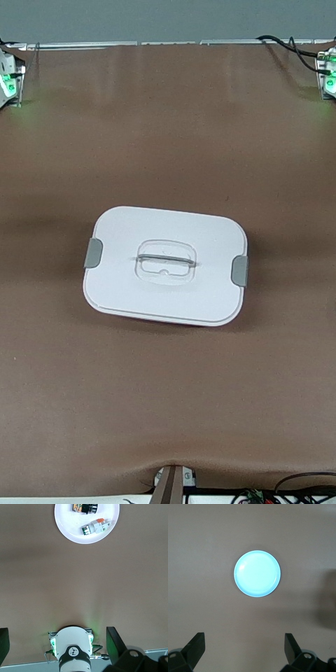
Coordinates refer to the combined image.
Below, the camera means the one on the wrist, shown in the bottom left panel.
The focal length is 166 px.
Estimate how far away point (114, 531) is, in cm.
51.3
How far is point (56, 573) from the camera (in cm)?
56.8
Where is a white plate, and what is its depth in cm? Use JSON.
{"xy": [72, 523], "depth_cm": 48.7}
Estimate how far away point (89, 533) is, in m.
0.484
